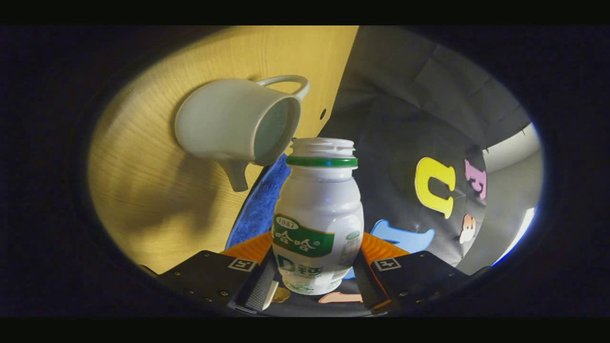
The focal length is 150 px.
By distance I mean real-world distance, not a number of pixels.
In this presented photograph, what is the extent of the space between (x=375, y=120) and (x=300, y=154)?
669mm

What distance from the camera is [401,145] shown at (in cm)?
54.7

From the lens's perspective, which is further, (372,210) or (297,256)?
(372,210)

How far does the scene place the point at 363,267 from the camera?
7.7 cm

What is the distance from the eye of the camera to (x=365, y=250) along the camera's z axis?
92mm

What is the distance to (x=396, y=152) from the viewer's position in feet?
1.81

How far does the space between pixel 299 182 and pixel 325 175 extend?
15mm

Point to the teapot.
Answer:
[228,124]

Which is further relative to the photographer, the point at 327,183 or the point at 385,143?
the point at 385,143

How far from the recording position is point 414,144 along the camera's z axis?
527 mm

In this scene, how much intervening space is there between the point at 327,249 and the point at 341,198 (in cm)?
3.6

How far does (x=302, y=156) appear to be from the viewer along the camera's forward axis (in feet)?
0.26

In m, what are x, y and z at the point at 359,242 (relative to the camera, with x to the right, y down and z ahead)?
(0.039, 0.048, 0.089)

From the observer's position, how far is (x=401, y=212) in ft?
1.57

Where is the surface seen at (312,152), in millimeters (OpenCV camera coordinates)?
(4, -19, 77)

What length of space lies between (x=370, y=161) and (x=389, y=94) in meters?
0.47

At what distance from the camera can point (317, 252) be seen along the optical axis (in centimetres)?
7.7

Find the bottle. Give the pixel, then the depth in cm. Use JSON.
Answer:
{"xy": [318, 218], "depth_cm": 7.4}
